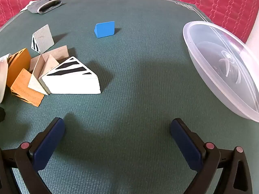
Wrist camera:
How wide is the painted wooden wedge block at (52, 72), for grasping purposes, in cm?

About 3.9 cm across.

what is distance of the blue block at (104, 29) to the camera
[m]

0.187 m or so.

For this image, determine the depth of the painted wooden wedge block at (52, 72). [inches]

Roughly 4.4 in from the viewpoint.

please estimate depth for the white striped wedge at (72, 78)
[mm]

Looks like 111 mm.

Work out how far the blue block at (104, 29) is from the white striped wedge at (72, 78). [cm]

It comes to 11.2 cm.

